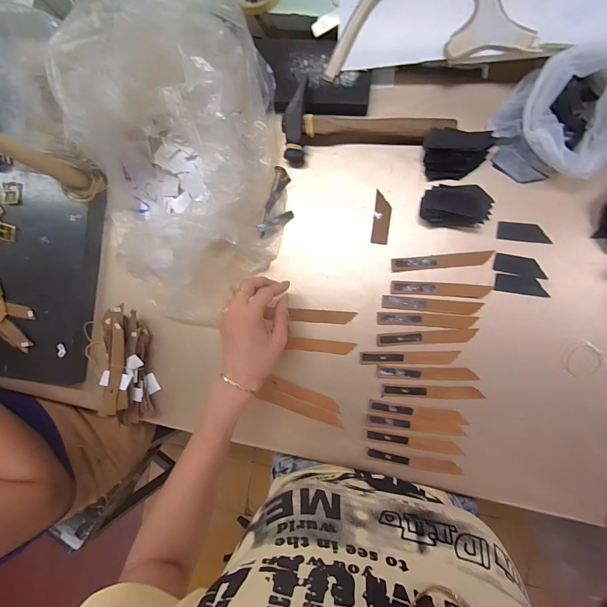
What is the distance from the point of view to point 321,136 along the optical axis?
0.441 metres

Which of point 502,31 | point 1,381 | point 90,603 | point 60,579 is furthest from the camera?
point 60,579

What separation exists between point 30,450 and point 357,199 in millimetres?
563

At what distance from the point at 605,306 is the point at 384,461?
1.097 ft

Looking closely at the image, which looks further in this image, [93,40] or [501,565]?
[93,40]

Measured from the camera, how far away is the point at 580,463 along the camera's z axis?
36.4cm

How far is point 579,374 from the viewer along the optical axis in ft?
1.215

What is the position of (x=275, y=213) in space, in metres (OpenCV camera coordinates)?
(-0.035, -0.119, 0.458)

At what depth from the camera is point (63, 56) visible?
396mm

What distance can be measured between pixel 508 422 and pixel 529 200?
0.922ft

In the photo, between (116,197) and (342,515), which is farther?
(116,197)

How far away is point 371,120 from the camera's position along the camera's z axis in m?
0.422

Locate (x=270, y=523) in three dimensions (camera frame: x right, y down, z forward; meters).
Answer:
(-0.024, 0.168, 0.241)

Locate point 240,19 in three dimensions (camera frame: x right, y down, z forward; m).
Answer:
(-0.072, -0.337, 0.428)

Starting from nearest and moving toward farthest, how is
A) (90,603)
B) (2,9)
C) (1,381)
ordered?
(90,603) < (2,9) < (1,381)

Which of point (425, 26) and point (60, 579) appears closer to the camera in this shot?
point (425, 26)

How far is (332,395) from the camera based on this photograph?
1.418ft

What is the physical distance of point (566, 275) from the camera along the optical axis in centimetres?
37.9

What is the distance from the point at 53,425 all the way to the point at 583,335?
778 millimetres

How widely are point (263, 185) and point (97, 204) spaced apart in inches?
9.44

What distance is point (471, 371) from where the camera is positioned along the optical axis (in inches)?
15.57

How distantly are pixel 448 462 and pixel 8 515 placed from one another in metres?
0.545

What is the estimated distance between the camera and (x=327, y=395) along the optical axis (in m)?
0.434
